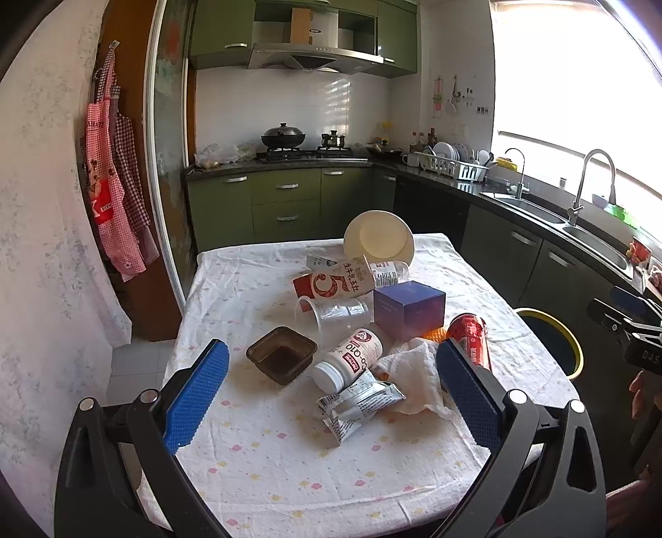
depth at pixel (467, 206) ... 100 cm.
distance from camera to pixel (288, 78) ... 158 cm.
depth at pixel (402, 365) ... 27 cm.
